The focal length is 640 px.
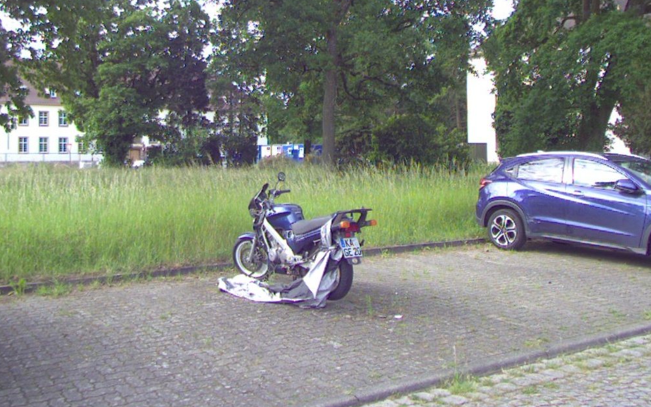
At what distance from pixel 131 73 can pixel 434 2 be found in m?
31.3

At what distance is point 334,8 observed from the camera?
2775 cm

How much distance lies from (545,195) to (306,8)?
15.2 m

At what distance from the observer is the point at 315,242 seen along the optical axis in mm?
6752

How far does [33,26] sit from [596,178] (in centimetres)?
2473

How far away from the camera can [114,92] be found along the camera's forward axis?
4651cm

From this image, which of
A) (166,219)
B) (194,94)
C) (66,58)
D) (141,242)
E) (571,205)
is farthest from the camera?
(194,94)

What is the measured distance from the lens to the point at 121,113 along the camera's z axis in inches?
1843

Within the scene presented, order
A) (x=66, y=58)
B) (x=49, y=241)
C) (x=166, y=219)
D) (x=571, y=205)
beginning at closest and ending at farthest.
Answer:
(x=49, y=241) < (x=166, y=219) < (x=571, y=205) < (x=66, y=58)

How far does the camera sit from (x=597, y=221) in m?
9.95

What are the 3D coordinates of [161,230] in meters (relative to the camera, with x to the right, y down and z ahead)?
(-2.28, 0.37, 8.76)

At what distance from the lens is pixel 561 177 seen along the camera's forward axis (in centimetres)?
1047

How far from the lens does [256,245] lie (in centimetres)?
790

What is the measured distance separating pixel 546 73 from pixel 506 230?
19.6m

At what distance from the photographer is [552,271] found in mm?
8993

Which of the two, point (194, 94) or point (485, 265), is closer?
point (485, 265)

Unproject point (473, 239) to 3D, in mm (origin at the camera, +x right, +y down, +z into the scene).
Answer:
(2481, 562, 11598)

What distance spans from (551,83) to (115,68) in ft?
106

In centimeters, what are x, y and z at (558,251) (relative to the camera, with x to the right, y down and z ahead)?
(356, 67, 1074)

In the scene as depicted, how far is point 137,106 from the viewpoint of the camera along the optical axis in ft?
156

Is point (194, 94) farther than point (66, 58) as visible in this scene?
Yes

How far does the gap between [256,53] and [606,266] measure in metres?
19.6

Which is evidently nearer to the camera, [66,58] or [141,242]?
[141,242]
